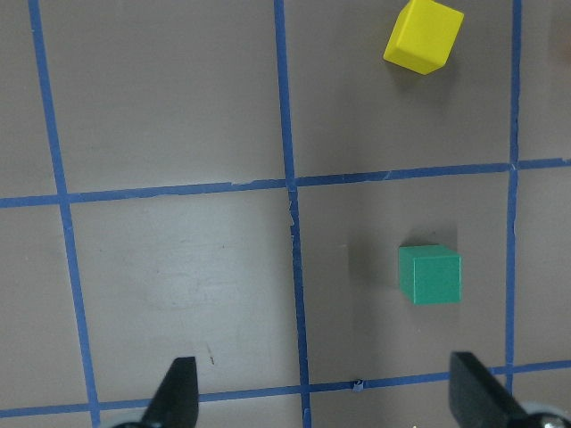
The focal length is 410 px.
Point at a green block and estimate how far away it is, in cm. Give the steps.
Pixel: (429, 267)
Opposite edges: (400, 275), (460, 274)
Apparent size = sqrt((460 - 400)^2 + (275 - 274)^2) = 60 px
True size: about 6.1 cm
Depth = focal length * true size / apparent size = 410 * 6.1 / 60 = 41.7 cm
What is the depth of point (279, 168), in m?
0.436
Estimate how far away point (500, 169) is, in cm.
44.5
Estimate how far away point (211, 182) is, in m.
0.435
